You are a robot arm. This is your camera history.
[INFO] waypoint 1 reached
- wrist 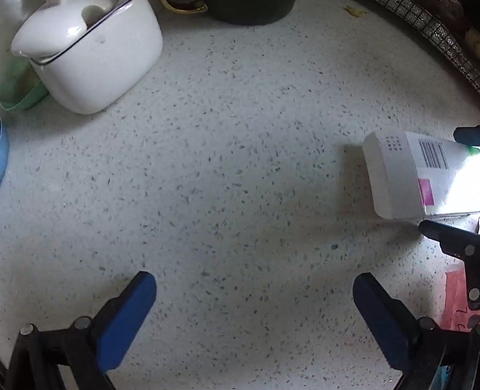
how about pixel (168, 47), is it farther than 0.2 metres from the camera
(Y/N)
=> N
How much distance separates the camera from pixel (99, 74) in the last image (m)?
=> ~0.096 metres
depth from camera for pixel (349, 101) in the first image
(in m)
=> ~0.139 metres
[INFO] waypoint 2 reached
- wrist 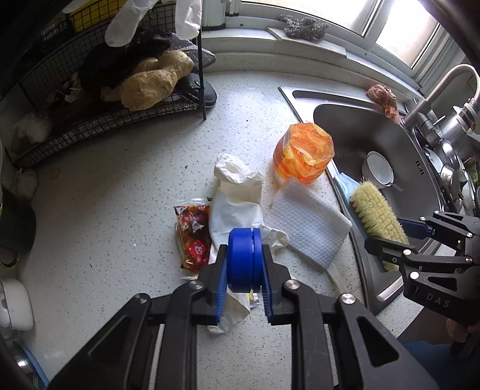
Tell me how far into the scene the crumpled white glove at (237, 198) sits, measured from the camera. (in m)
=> ~0.167 metres
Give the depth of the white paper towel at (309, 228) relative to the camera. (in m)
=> ~0.182 metres
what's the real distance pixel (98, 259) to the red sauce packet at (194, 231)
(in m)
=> ~0.121 metres
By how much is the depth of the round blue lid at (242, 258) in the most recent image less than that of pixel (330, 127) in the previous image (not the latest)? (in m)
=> 0.033 metres
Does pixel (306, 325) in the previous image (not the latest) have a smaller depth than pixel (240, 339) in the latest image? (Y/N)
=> Y
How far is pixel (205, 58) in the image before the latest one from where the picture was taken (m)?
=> ~0.142 metres
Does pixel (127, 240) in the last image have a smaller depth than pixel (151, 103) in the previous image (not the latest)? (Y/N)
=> N
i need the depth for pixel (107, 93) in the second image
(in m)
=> ~0.145 metres
